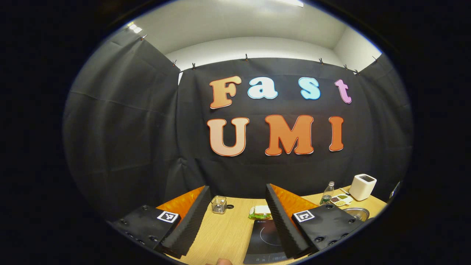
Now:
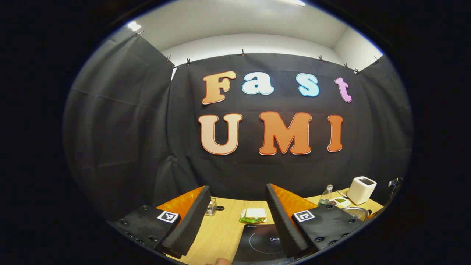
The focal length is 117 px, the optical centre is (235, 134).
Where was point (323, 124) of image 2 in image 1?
[325, 125]
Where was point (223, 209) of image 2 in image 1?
[232, 208]
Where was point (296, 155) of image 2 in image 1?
[300, 155]
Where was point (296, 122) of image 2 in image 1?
[299, 124]
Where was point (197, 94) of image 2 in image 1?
[204, 99]
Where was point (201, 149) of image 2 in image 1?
[210, 151]
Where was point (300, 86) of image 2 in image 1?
[302, 89]
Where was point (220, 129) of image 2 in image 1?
[228, 132]
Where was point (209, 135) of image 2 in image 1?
[217, 138]
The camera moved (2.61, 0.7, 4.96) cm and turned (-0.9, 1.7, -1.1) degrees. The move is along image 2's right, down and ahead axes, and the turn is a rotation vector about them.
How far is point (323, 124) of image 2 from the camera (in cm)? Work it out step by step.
Same point in image 1: (325, 125)
Lens distortion: too large to triangulate
Estimated depth ≈ 63.0 cm
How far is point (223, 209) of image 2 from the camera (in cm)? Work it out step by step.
Same point in image 1: (232, 208)
Lens distortion: too large to triangulate
Estimated depth ≈ 51.1 cm
